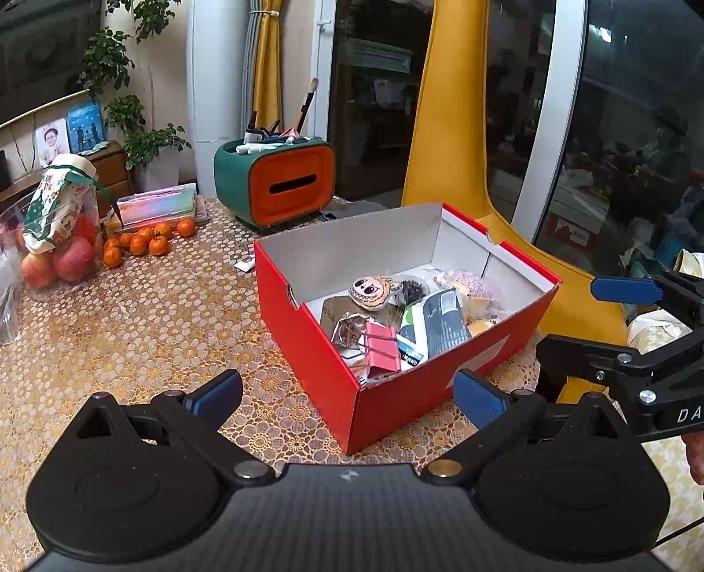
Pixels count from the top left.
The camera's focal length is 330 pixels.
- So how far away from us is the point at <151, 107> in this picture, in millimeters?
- Somewhere near 1298 millimeters.
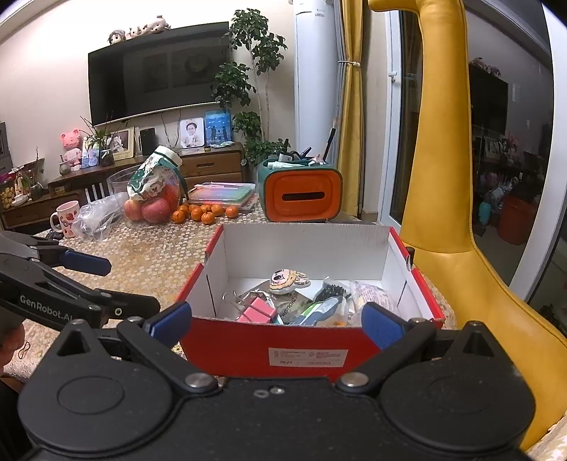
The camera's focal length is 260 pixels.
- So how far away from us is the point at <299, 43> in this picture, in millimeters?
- Somewhere near 1401 millimeters.
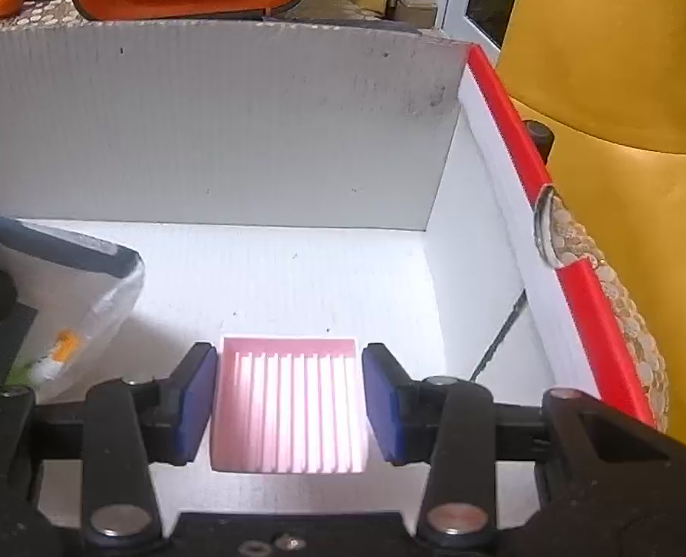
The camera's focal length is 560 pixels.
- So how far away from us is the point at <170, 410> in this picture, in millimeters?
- Somewhere near 94 millimeters.
